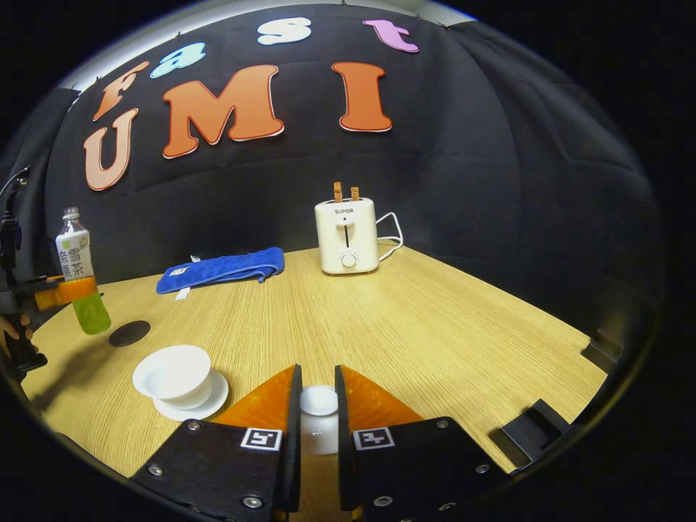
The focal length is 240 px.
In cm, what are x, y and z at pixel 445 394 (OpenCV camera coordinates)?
(9.3, 13.3, 16.5)

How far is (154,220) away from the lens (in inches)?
21.37

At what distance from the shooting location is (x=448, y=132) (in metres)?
0.641

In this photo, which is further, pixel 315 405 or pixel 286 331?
pixel 286 331

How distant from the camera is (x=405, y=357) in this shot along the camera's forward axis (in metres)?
0.228

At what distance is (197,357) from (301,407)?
0.388 ft

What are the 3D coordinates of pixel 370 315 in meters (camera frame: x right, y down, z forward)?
(0.033, 0.088, 0.331)

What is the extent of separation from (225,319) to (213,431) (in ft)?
1.046

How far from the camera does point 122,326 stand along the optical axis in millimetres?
268

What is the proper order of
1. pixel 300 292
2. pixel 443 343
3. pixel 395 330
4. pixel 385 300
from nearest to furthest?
pixel 443 343
pixel 395 330
pixel 385 300
pixel 300 292

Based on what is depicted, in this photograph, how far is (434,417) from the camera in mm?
142

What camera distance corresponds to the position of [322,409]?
0.324 feet

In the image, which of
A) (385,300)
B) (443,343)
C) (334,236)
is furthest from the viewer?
(334,236)

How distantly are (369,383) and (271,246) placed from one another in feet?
2.164

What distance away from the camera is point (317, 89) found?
536 mm

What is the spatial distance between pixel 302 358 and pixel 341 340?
0.056 metres

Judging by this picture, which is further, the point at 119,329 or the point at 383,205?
the point at 383,205

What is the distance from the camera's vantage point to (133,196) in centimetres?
47.9

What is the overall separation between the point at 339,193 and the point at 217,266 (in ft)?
1.245

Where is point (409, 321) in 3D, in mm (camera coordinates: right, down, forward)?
(86, 92, 302)

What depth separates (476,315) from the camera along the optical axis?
0.293 m

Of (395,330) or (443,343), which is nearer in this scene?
(443,343)

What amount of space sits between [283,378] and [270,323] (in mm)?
214
